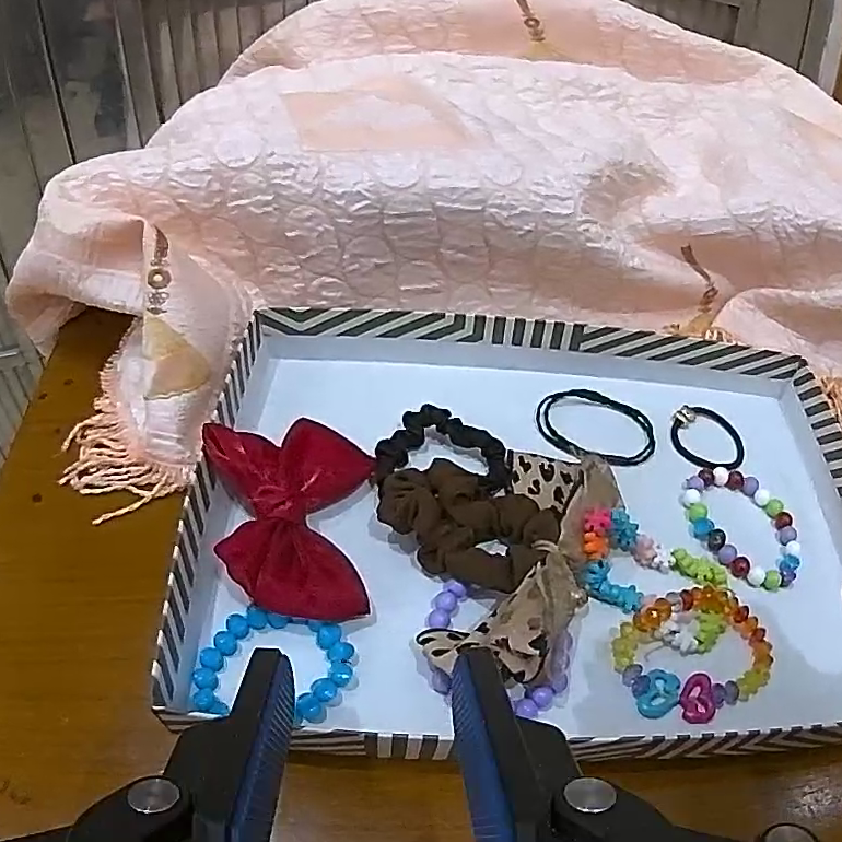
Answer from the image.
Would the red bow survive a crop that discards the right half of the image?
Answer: Yes.
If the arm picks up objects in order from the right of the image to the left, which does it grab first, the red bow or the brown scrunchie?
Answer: The brown scrunchie.
